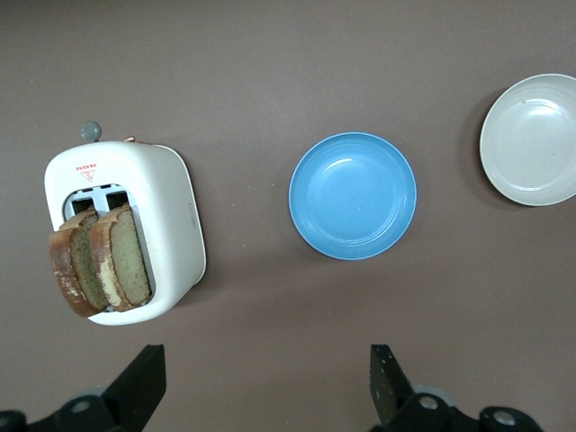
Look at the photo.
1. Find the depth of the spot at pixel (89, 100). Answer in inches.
21.4
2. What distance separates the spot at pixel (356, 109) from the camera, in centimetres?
54.7
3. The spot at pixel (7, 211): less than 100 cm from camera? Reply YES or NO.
YES
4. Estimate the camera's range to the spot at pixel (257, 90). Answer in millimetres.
543
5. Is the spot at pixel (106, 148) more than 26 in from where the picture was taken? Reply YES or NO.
NO
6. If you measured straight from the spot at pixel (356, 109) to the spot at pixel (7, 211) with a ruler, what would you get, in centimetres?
59.1
